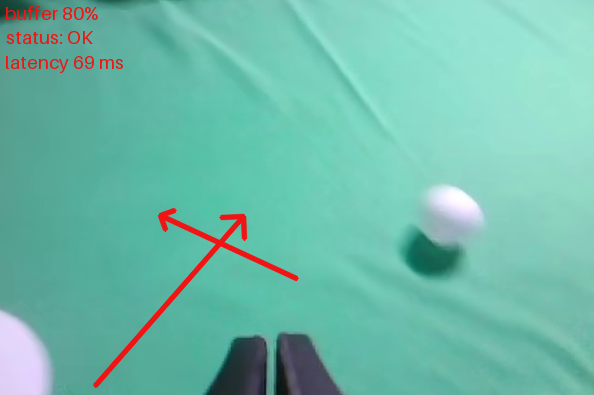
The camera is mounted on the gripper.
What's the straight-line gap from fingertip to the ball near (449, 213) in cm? 31.8
